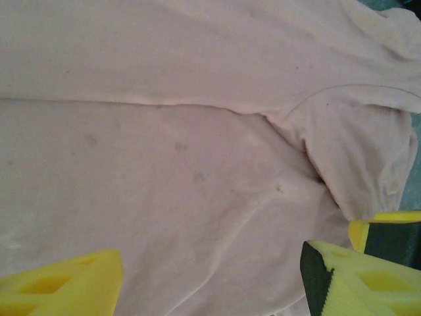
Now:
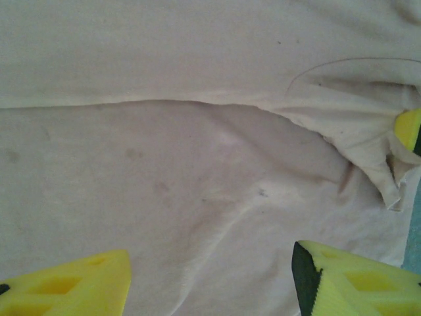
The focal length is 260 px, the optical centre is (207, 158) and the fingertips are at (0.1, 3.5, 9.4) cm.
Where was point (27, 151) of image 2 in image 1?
[102, 137]
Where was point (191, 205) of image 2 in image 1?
[221, 193]
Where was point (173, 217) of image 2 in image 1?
[207, 203]
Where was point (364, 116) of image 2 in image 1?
[361, 131]
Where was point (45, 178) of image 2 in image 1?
[113, 161]
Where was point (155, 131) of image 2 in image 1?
[198, 130]
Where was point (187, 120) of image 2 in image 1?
[222, 124]
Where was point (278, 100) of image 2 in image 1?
[292, 114]
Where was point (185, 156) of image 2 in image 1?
[220, 152]
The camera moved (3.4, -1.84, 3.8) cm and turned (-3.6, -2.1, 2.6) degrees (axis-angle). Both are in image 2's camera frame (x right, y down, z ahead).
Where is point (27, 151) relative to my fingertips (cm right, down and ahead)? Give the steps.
Same point in image 1: (102, 137)
Lens distortion: small
Without the rotation = (102, 137) rotated by (3.6, 2.1, -2.6) degrees = (111, 125)
Disparity in x = 111 - 27 = 84 px
Pixels from centre = 111 - 207 = -96 px
Depth = (focal length * move right - pixels from centre * move ahead) / disparity = (260 * 3.4 - (-96) * 3.8) / 84 = (884 - (-364.8)) / 84 = 1248.8 / 84 = 14.9 cm
Right of the camera ~ -10.5 cm
Down from the camera ~ -0.4 cm
Offset = (right, down, depth) - fingertips = (-10.5, -0.4, 14.9) - (0.1, 3.5, 9.4) = (-10.6, -3.9, 5.5) cm
Would the fingertips close on that exact spot? no
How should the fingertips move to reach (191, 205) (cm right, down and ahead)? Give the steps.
Same point in image 1: (221, 193)
Lens distortion: small
Without the rotation = (221, 193) rotated by (3.6, 2.1, -2.6) degrees = (232, 176)
Disparity in x = 232 - 191 = 41 px
Pixels from centre = 232 - 207 = 25 px
Depth = (focal length * move right - pixels from centre * move ahead) / disparity = (260 * 3.4 - 25 * 3.8) / 41 = (884 - 95) / 41 = 789 / 41 = 19.2 cm
Right of the camera = (x - centre x) * depth / focal length = (191 - 207) * 19.2 / 260 = -1.2 cm
Down from the camera = (y - centre y) * depth / focal length = (205 - 158) * 19.2 / 260 = 3.5 cm
Offset = (right, down, depth) - fingertips = (-1.2, 3.5, 19.2) - (0.1, 3.5, 9.4) = (-1.3, 0.0, 9.8) cm
Would the fingertips close on that exact spot? no
